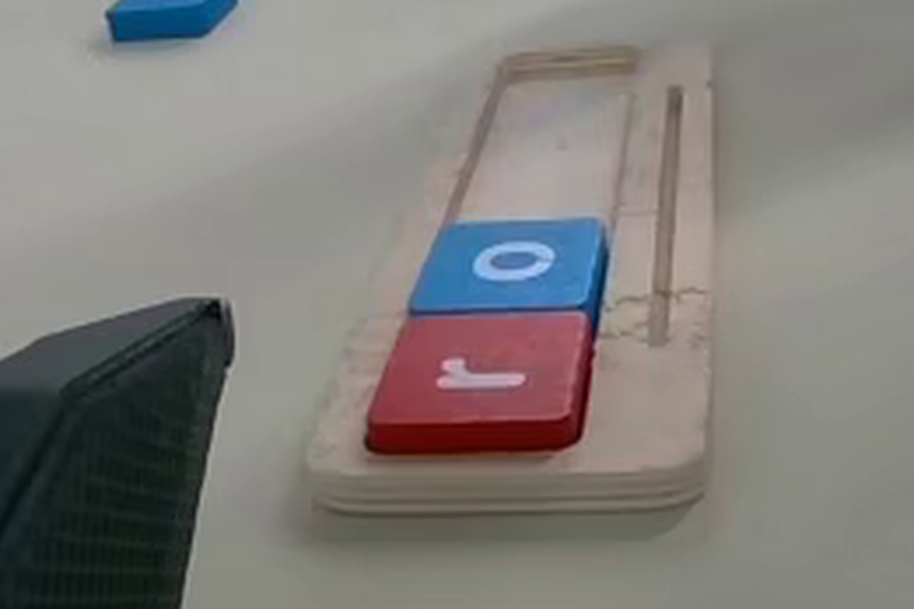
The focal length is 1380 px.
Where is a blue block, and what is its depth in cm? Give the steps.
Location: (488, 264)
Endpoints: (426, 264), (604, 267)
Size in the image = √((604 - 426)² + (267 - 264)²) = 178 px
Real size ≈ 3.2 cm
Distance = focal length × real size / size in the image = 1380 × 3.2 / 178 = 24.8 cm
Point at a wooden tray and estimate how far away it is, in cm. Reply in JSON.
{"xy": [586, 131], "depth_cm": 30.7}
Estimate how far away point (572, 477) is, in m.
0.199
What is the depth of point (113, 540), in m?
0.079
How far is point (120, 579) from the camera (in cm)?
8.0
